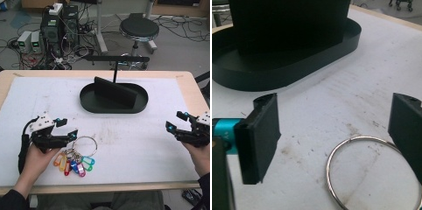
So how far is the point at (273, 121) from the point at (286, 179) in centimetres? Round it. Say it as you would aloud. Nine centimetres.
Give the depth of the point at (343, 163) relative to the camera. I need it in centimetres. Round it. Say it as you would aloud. Eighteen centimetres.
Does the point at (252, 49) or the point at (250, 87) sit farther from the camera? The point at (252, 49).
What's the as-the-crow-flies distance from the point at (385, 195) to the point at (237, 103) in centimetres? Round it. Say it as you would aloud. Eighteen centimetres.
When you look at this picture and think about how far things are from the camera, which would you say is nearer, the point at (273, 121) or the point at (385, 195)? The point at (273, 121).
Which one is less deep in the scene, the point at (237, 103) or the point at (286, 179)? The point at (286, 179).
